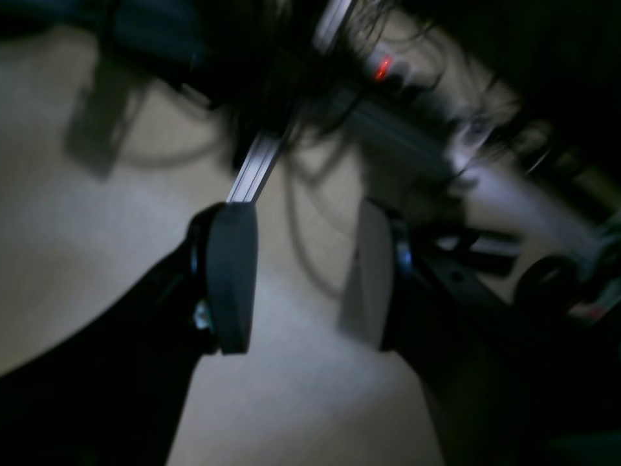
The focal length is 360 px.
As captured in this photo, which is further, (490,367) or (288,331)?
(288,331)

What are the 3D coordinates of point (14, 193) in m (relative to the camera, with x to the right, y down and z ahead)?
(-0.203, -0.027, 0.237)

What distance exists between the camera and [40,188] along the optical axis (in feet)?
0.768

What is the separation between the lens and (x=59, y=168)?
229 mm

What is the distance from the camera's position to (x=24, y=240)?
9.76 inches

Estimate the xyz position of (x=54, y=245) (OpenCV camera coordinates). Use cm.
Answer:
(-18.1, 0.9, 24.5)

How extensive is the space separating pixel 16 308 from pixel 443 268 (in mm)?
315

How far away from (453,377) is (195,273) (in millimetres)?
59

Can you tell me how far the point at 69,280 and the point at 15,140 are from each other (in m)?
0.100

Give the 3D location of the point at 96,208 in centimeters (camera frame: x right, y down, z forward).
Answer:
(-14.2, -1.6, 23.2)

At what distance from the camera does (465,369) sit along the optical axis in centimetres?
6.6

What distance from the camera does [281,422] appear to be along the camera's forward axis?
263 millimetres

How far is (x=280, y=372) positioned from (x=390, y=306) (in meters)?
0.187

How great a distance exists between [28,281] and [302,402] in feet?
0.723

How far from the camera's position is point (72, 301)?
255mm

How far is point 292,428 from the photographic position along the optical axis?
26.3 centimetres

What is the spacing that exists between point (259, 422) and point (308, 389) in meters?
0.048

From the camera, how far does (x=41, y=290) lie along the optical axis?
0.840 ft

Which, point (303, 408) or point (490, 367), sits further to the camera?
point (303, 408)

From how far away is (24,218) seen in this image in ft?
0.795

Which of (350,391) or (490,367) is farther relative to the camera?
(350,391)
